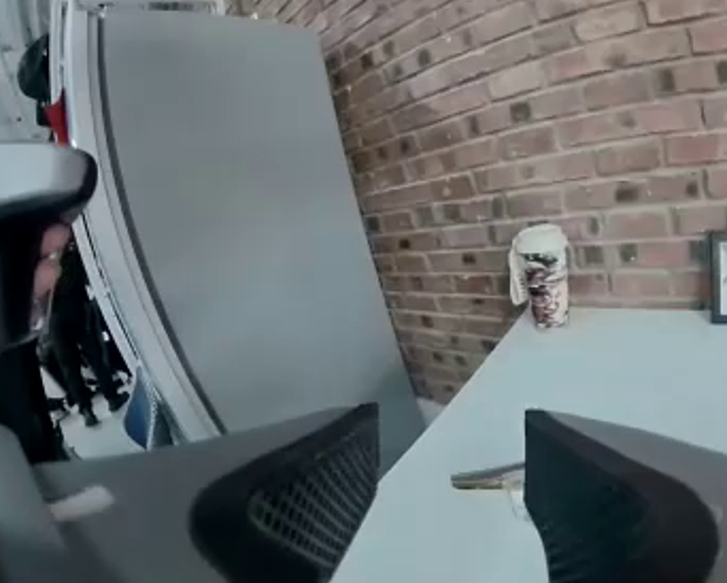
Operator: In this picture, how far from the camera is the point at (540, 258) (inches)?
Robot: The point at (540, 258) sits about 17.5 in away.
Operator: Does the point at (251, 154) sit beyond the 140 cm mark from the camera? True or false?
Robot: false
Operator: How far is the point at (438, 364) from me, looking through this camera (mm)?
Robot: I'd say 911 mm.
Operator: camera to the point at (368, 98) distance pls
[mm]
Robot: It's roughly 702 mm from the lens.
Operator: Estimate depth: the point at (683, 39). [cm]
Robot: It's 22.6 cm away.
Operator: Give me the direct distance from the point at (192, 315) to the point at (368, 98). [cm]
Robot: I get 59.8 cm.
